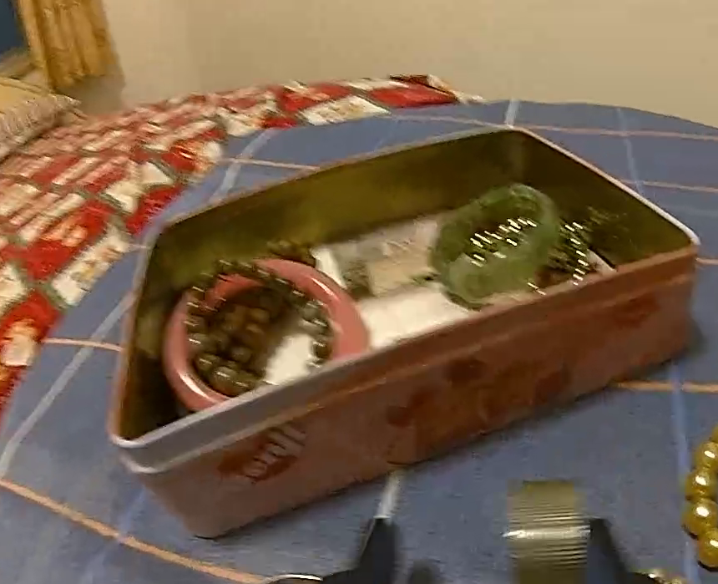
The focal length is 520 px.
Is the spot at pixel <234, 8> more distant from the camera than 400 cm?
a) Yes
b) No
b

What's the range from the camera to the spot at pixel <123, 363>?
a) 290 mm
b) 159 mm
b

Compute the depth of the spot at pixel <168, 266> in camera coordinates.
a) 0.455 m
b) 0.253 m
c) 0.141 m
b

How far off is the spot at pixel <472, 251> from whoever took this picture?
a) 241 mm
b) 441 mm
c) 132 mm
a

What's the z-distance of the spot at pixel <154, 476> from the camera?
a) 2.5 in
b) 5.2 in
b

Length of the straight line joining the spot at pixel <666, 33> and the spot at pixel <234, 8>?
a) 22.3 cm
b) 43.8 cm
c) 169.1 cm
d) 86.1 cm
c

